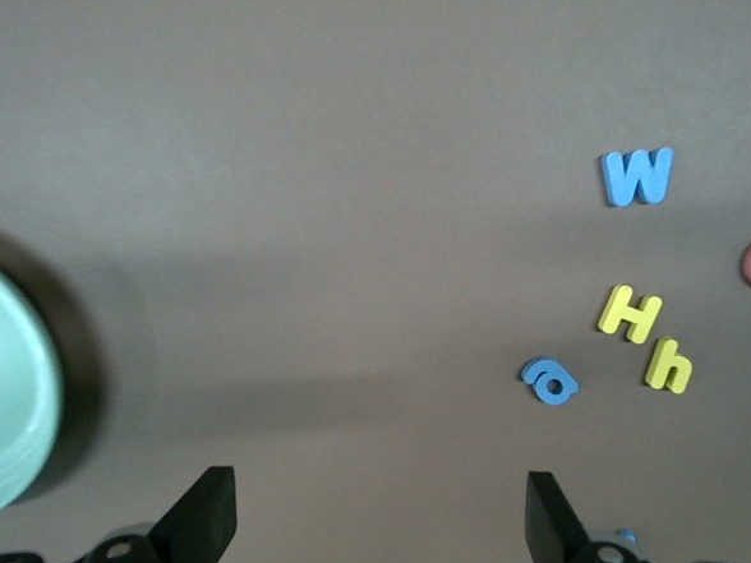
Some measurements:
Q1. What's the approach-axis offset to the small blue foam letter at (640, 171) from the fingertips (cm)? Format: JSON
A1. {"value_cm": 13.7}

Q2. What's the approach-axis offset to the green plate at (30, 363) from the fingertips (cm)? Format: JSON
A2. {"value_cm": 14.4}

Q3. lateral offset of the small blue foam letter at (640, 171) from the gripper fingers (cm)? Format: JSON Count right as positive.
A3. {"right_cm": 14.4}

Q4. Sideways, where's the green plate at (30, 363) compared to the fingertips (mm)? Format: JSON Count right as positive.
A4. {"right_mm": -229}

